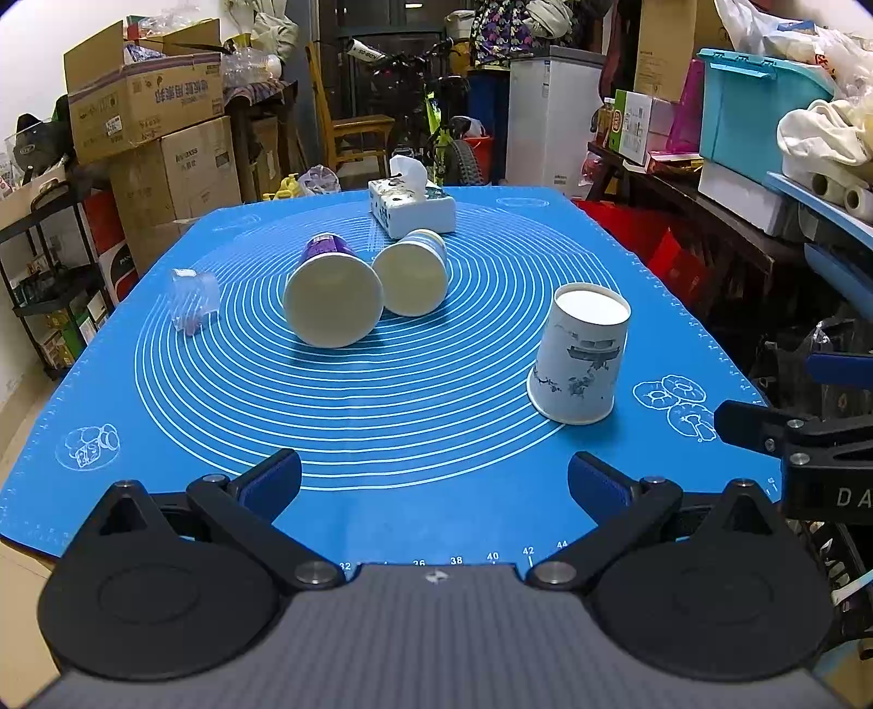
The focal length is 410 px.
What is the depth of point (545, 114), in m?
1.330
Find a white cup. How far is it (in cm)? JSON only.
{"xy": [571, 380], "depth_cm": 24.8}
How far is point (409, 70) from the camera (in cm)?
131.3
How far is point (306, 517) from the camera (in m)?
0.210
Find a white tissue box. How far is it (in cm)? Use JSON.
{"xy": [401, 212], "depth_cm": 48.1}
